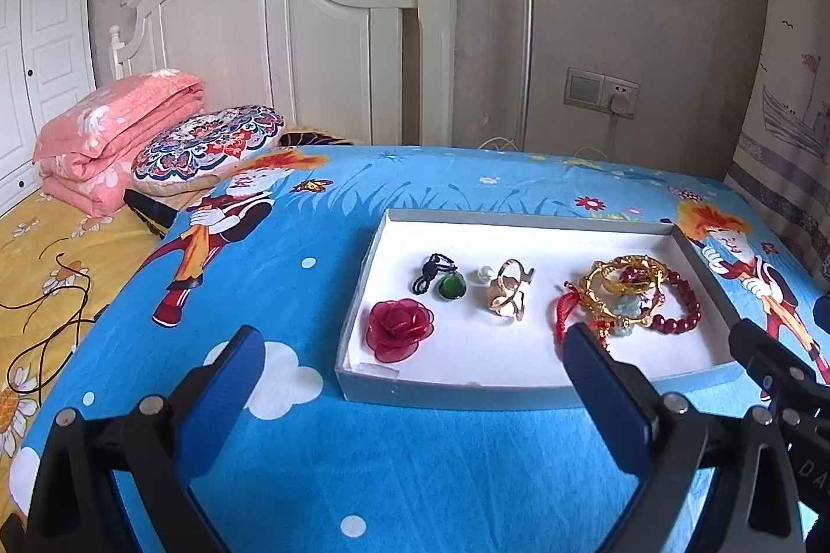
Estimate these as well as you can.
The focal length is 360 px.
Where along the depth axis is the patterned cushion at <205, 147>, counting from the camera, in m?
About 0.607m.
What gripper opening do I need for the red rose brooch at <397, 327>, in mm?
About 42mm.
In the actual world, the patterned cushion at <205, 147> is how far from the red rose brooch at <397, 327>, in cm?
About 59.5cm.
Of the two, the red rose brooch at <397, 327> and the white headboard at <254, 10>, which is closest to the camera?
The red rose brooch.
